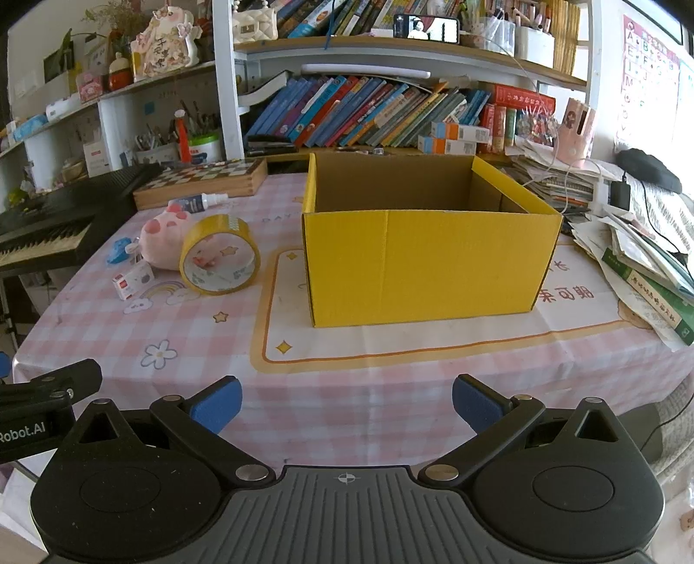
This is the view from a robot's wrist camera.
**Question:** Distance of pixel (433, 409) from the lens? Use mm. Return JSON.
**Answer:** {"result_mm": 274}

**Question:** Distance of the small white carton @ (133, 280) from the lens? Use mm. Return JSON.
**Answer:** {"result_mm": 349}

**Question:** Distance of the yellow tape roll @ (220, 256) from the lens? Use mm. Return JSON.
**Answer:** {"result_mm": 418}

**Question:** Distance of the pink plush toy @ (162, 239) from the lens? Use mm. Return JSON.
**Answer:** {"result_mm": 345}

